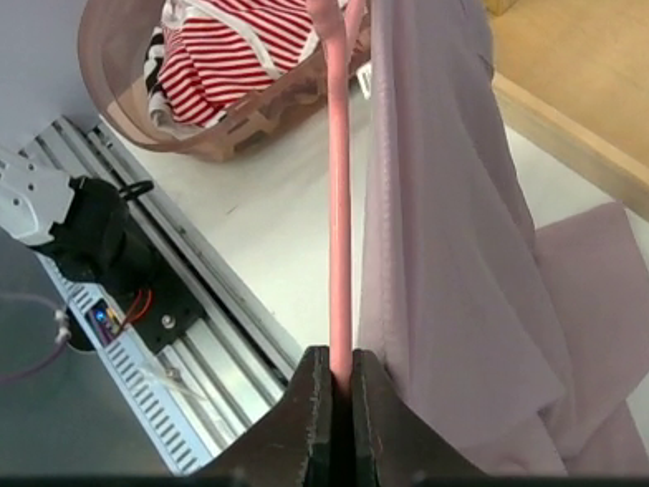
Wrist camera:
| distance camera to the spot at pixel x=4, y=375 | 727 millimeters |
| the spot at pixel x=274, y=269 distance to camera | 667 millimeters |
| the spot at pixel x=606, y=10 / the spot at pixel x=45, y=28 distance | 653 millimeters |
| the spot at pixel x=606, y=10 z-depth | 667 millimeters |
